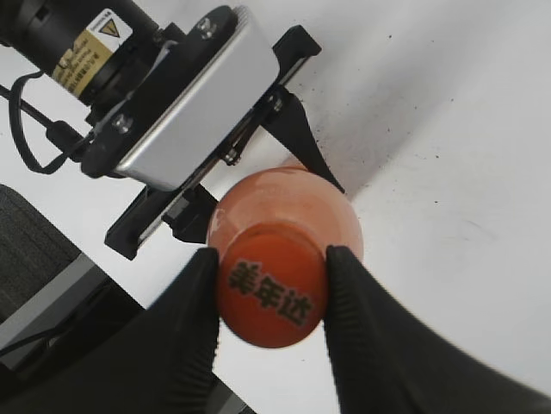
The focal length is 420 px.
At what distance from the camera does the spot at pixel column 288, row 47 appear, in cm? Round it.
Approximately 23 centimetres
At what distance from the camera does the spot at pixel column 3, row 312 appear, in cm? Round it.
Approximately 118 centimetres
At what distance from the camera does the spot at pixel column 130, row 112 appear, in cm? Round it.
Approximately 15 centimetres
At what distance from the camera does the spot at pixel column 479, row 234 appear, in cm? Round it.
Approximately 33 centimetres
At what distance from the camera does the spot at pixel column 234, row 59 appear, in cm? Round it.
Approximately 15 centimetres
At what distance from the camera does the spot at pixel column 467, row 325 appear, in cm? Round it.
Approximately 34 centimetres
